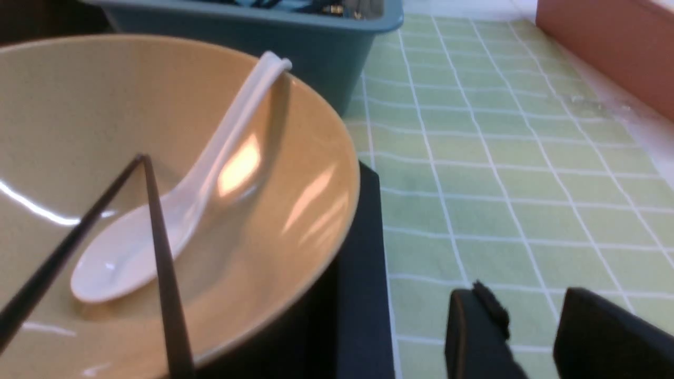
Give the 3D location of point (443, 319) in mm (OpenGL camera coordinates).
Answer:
(53, -66, -262)

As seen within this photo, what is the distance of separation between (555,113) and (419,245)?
219mm

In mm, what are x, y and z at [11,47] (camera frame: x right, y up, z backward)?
(-178, 80, -254)

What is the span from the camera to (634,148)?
15.64 inches

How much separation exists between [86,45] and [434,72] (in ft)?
1.011

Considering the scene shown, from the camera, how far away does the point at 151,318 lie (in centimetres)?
23.8

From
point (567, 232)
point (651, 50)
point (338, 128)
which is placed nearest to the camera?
point (338, 128)

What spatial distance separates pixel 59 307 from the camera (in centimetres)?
24.1

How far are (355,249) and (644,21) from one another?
371mm

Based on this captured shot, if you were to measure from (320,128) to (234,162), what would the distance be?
0.064 meters

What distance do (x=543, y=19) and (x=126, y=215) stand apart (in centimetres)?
50.5

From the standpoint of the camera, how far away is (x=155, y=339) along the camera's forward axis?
0.753 feet

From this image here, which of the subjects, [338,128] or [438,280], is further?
[438,280]

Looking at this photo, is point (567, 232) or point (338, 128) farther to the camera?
point (567, 232)

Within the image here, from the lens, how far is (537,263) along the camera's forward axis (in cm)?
29.8

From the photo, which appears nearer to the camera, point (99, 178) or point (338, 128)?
point (338, 128)

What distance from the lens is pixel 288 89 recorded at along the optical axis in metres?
0.264

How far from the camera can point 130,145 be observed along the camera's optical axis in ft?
0.921

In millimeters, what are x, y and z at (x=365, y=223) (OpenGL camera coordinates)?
(11, -15, -276)

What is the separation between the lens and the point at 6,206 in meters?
0.253

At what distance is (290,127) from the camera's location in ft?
0.869

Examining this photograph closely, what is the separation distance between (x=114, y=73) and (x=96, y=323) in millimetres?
138

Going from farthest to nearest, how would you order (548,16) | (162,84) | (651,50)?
1. (548,16)
2. (651,50)
3. (162,84)
